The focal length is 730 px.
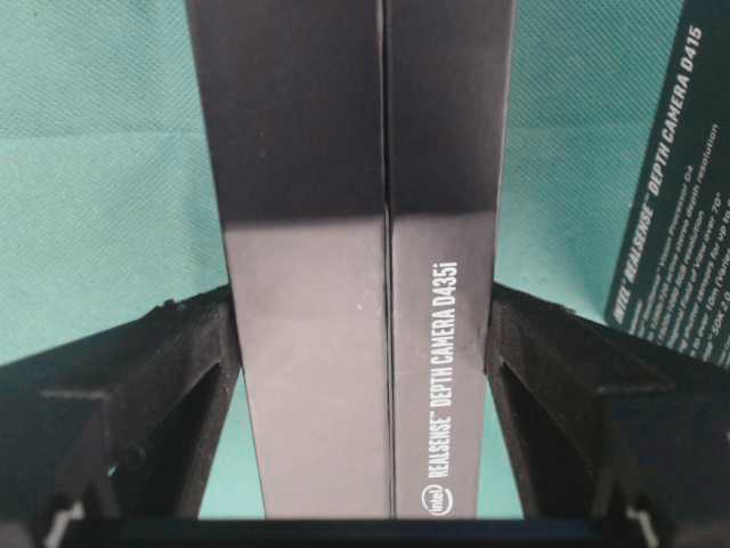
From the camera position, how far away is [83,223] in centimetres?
22.1

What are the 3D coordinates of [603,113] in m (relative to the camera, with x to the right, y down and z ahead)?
(0.076, -0.047, 0.220)

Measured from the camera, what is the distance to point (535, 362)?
0.13m

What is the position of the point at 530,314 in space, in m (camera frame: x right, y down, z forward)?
(0.032, 0.008, 0.131)

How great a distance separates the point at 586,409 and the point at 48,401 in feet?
0.24

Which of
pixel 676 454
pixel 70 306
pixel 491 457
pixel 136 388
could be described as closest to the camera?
pixel 676 454

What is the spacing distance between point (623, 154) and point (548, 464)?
13.3 cm

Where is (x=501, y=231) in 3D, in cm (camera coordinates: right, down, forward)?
(4.9, -1.2, 23.9)

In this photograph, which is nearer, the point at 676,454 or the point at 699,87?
the point at 676,454

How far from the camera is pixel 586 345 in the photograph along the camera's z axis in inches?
4.42

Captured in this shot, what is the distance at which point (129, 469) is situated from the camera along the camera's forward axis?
131 mm

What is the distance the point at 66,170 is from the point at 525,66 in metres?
0.14

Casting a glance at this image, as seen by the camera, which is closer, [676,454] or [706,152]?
[676,454]

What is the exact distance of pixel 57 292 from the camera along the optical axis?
23.3 centimetres

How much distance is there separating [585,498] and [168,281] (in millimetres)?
156

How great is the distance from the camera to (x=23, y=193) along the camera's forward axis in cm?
21.4

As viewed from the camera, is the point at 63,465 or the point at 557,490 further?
the point at 557,490

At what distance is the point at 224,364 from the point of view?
0.15 m

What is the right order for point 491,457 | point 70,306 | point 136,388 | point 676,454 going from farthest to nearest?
point 491,457 > point 70,306 > point 136,388 > point 676,454

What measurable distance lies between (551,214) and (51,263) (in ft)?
0.53

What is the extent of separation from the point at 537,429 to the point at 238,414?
0.16 meters

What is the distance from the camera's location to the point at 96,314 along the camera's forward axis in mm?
240

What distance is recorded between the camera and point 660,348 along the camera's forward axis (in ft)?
0.36
